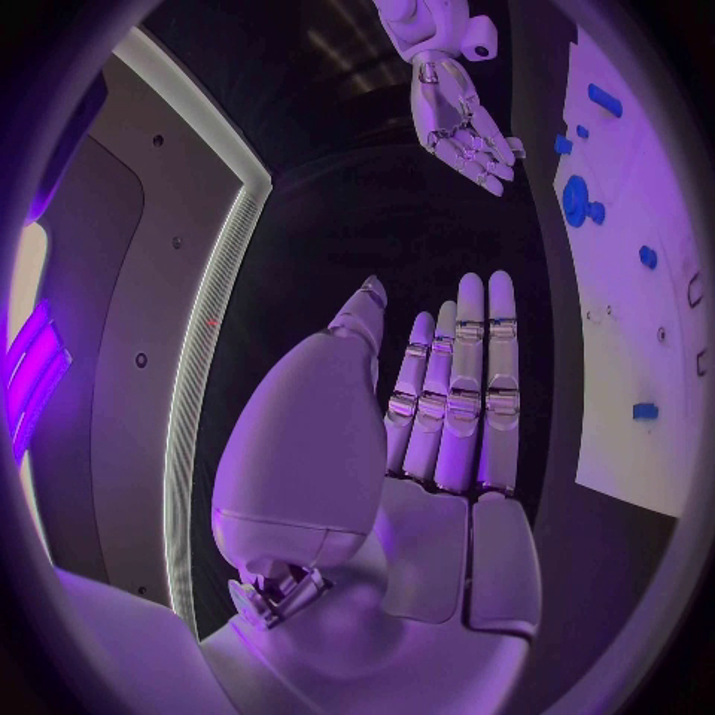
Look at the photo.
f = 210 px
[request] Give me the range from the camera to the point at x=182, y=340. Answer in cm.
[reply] 113 cm
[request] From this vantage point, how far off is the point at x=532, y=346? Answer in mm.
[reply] 450 mm
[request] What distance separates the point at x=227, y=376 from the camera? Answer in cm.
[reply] 110 cm
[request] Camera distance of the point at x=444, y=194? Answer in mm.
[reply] 666 mm
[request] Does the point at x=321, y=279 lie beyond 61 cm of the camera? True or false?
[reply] true
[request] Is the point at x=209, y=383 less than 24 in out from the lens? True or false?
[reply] false
